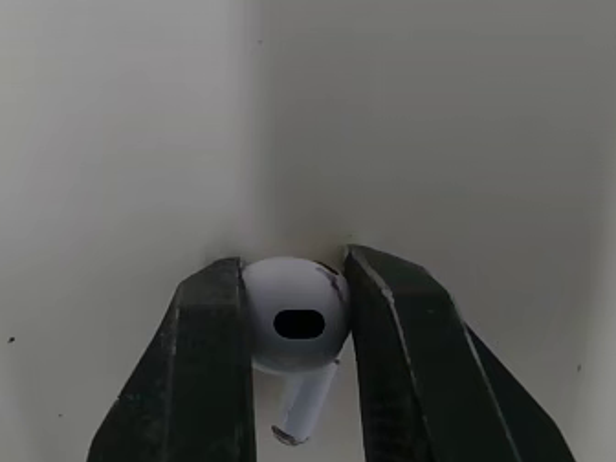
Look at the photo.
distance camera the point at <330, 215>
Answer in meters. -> 0.101 m from the camera.
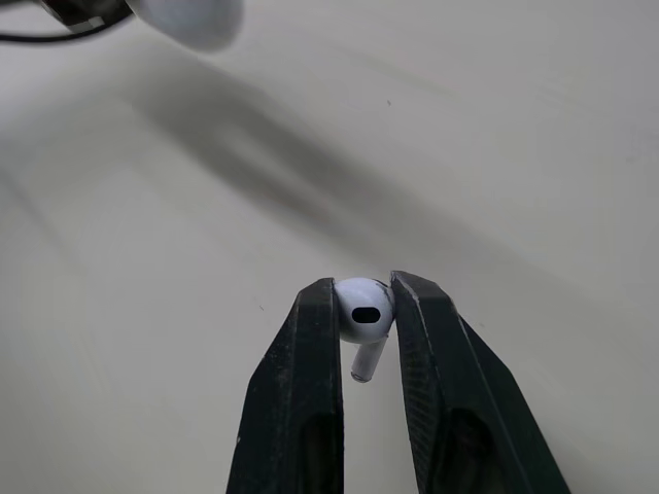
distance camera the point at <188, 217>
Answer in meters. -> 0.237 m from the camera.
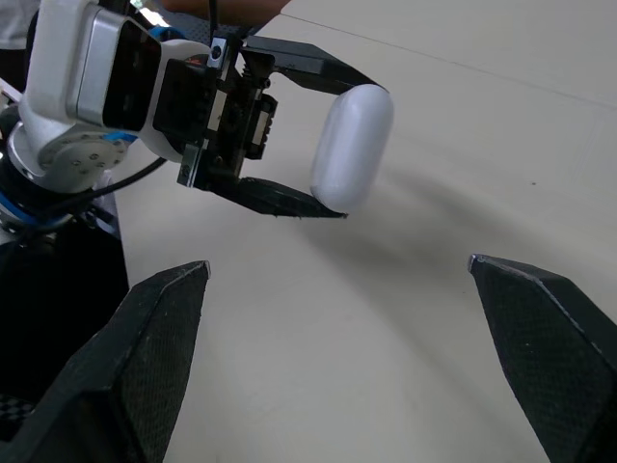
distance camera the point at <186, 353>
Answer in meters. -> 0.083 m from the camera.
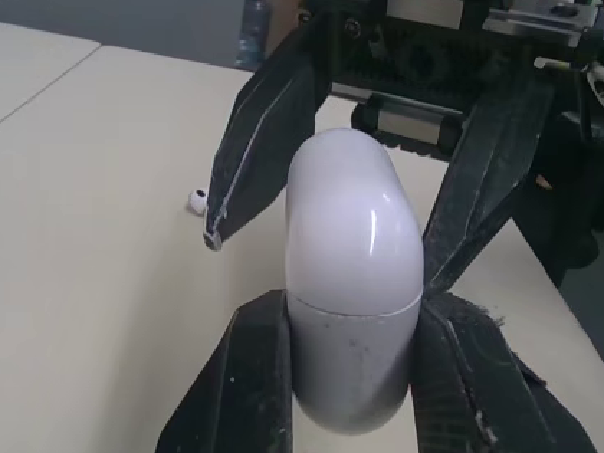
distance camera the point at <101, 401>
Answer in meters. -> 0.216 m from the camera.
